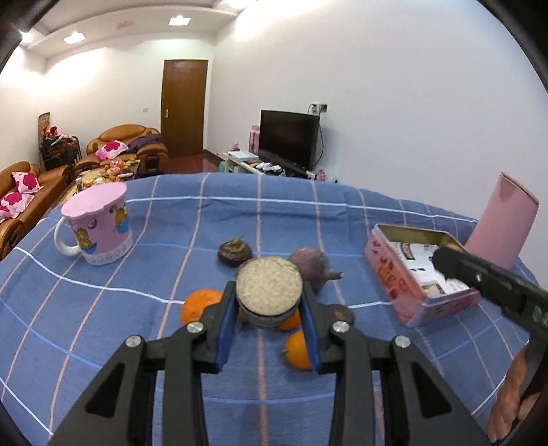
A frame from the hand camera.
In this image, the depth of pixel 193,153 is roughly 396 cm.
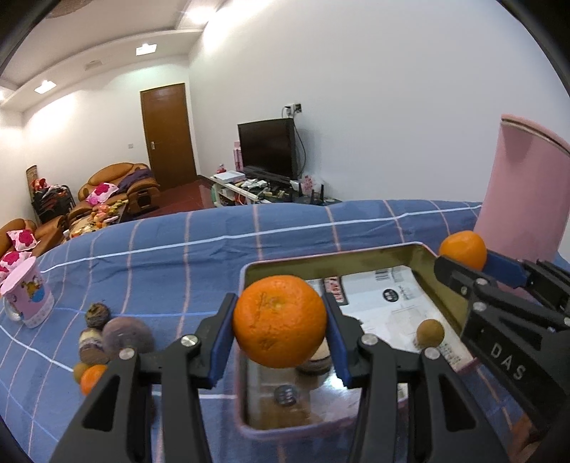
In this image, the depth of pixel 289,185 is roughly 146 cm.
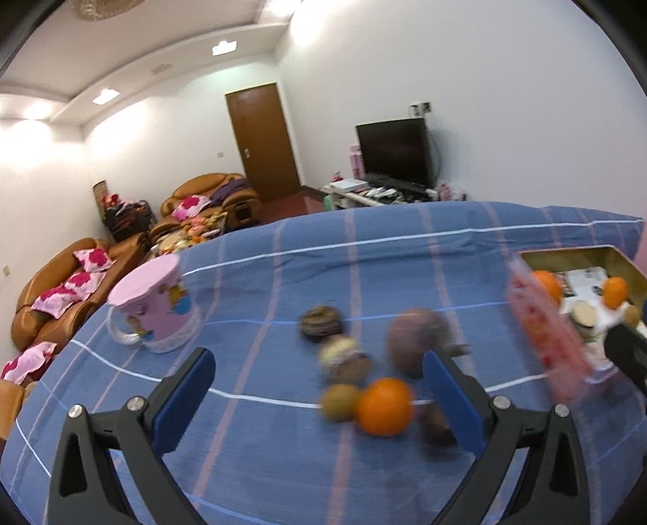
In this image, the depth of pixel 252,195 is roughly 309 cm.
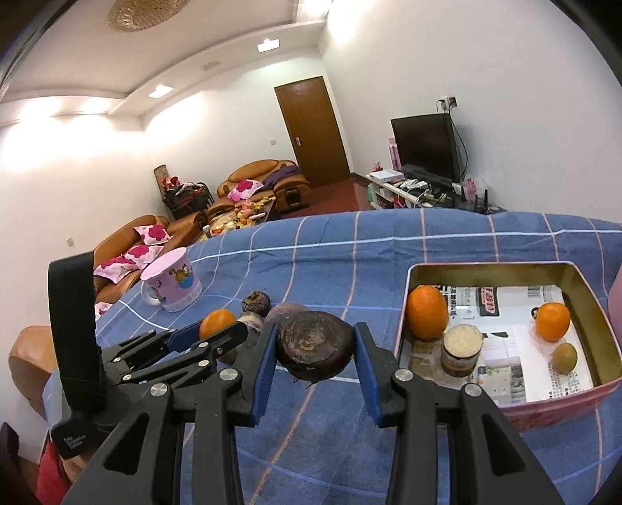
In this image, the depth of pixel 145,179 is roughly 332 cm.
